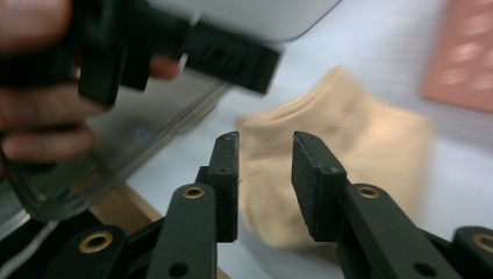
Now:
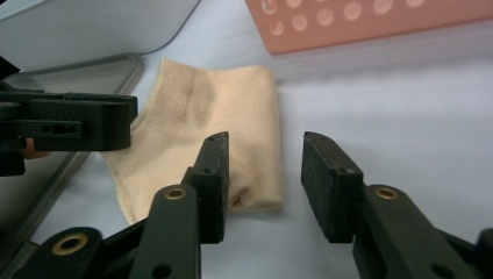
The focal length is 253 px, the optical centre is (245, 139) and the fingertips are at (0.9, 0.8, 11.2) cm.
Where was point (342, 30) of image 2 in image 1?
out of view
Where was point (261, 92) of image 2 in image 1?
[421, 149]
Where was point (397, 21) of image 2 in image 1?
out of view
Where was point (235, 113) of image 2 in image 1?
[386, 156]
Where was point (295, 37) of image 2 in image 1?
[465, 93]
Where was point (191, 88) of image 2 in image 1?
[350, 107]
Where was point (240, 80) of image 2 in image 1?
[402, 124]
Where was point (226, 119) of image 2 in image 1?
[373, 156]
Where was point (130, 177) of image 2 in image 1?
[255, 160]
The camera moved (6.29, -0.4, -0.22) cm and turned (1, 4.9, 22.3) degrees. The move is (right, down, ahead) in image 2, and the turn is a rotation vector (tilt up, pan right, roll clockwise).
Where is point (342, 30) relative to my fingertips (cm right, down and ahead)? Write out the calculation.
Same point in image 1: out of view, so can't triangulate
Depth ~ 15.4 cm
Right of the camera = (x - centre x) * depth / focal length = (342 - 245) * 15.4 / 253 = 5.9 cm
Down from the camera = (y - centre y) * depth / focal length = (30 - 139) * 15.4 / 253 = -6.6 cm
From the fingertips = (right, down, depth) - fingertips = (5.9, -6.6, 15.4) - (0.9, 0.8, 11.2) = (5.0, -7.4, 4.2) cm
Between the fingers? no
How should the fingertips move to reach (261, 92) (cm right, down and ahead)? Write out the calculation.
Same point in image 1: (421, 149)
Lens distortion: small
Without the rotation = (421, 149) rotated by (-1, -4.9, -22.3) degrees = (383, 93)
Parallax in x = 383 - 261 = 122 px
Pixels from centre = 383 - 245 = 138 px
Depth = (focal length * move right - pixels from centre * move ahead) / parallax = (253 * 6.29 - 138 * (-0.22)) / 122 = (1591.37 - (-30.36)) / 122 = 1621.73 / 122 = 13.3 cm
Right of the camera = (x - centre x) * depth / focal length = (261 - 245) * 13.3 / 253 = 0.8 cm
Down from the camera = (y - centre y) * depth / focal length = (92 - 139) * 13.3 / 253 = -2.5 cm
From the fingertips = (right, down, depth) - fingertips = (0.8, -2.5, 13.3) - (0.9, 0.8, 11.2) = (-0.1, -3.3, 2.1) cm
Between the fingers? no
